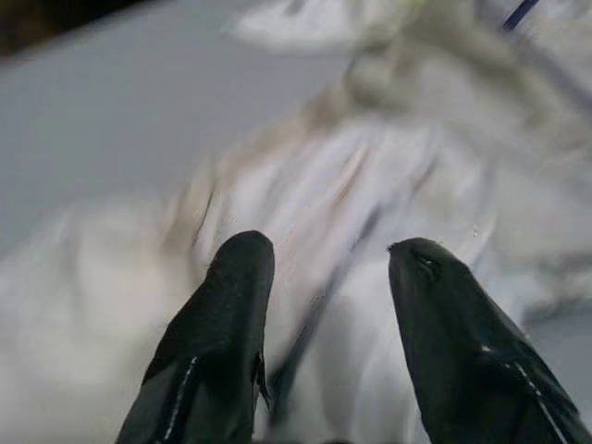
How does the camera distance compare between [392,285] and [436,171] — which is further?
[436,171]

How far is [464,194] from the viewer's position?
0.22m

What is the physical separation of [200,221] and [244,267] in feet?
0.46

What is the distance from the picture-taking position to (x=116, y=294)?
18.9cm

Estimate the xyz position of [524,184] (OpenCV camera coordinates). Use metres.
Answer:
(0.135, -0.024, 0.229)

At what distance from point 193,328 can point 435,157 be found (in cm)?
20.3

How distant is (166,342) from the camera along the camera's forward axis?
0.208ft

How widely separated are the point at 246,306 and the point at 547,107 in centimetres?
31.9

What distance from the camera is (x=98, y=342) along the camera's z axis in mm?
172

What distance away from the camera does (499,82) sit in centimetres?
28.4

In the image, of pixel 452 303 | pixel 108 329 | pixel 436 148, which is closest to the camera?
pixel 452 303

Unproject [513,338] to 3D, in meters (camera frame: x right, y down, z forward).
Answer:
(0.036, 0.019, 0.064)

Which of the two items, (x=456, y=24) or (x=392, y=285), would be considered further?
(x=456, y=24)

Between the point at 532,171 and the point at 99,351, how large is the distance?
26.3 cm

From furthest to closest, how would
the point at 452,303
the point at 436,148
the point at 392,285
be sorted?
the point at 436,148, the point at 392,285, the point at 452,303

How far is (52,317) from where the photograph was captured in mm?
172

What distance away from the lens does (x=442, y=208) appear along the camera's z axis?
0.21 meters

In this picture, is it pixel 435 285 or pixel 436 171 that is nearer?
pixel 435 285

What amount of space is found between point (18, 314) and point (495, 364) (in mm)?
195

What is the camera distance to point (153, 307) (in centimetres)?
19.2

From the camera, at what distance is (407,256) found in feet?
0.29

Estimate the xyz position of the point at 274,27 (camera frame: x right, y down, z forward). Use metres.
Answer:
(-0.035, -0.257, 0.488)

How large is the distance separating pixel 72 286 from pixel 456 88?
0.907ft
